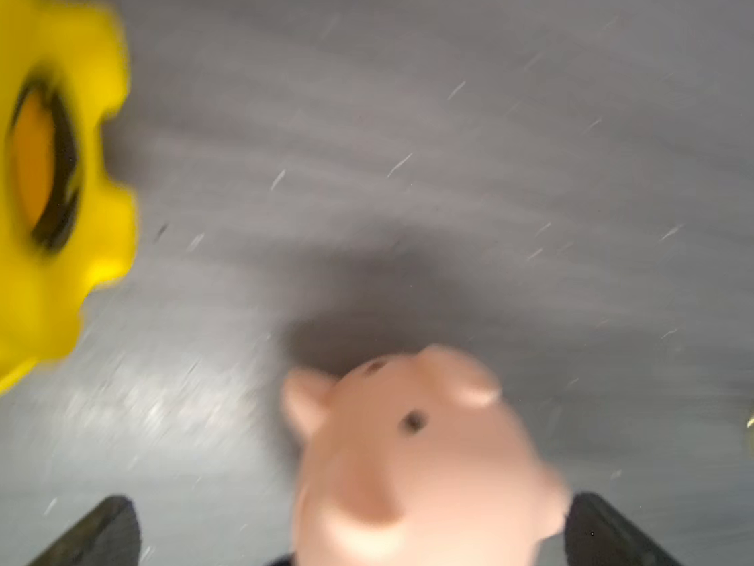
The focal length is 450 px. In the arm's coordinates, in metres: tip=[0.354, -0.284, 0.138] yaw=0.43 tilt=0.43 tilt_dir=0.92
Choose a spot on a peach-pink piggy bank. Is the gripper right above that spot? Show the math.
Peach-pink piggy bank: pixel (432, 499)
Where the gripper would land: (243, 314)
Gap right in the picture ~ 0.046 m
Gap up in the picture ~ -0.037 m
Picture right, in the arm's axes = (cos(yaw), sin(yaw)) = (cos(0.43), sin(0.43)) = (0.909, 0.417)
Picture up, in the arm's axes = (-sin(yaw), cos(yaw)) = (-0.417, 0.909)
Move = gap right * picture right + gap up * picture up = 0.046 * (0.909, 0.417) + (-0.037) * (-0.417, 0.909) = (0.057, -0.014) m
New position = tip + move = (0.354, -0.284) + (0.057, -0.014) = (0.411, -0.298) m
Distance to move = sqrt(0.057**2 + (-0.014)**2) = 0.059 m
Lined up (within 0.02 m)? 0.059 >= 0.02, so no
